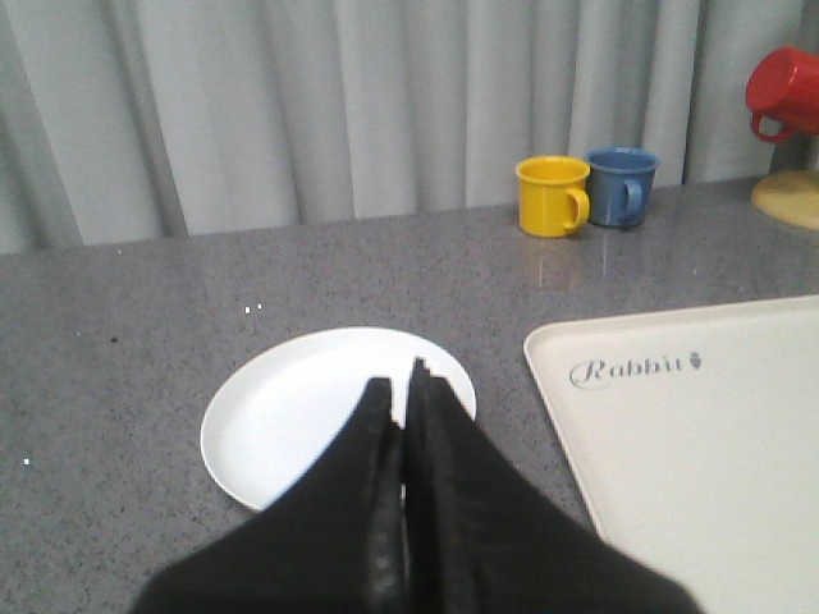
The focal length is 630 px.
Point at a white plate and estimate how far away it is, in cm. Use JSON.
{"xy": [288, 416], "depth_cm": 45.6}
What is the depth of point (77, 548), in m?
0.373
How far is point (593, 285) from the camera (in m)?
0.579
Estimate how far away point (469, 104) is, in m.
0.699
